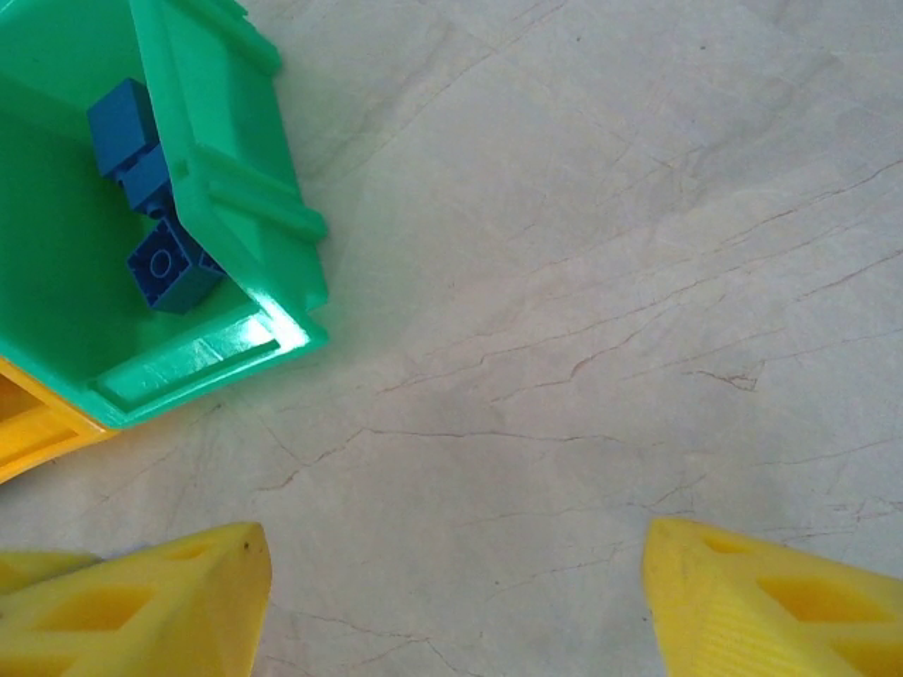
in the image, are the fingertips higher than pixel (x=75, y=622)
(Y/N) Y
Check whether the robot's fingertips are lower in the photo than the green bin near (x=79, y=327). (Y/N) Y
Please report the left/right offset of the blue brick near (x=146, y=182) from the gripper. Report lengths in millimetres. left: 137 mm
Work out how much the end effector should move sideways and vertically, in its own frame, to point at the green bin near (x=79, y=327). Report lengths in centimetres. left: 16 cm, down: 3 cm
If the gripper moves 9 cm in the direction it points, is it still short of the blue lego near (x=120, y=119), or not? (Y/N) Y
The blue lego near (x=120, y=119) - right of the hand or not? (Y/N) N
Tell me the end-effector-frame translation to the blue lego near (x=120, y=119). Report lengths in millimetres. left: 155 mm, up: 52 mm, forward: 209 mm
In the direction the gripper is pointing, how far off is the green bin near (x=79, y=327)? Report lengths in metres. 0.15 m
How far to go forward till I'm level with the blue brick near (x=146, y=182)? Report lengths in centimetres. 19 cm
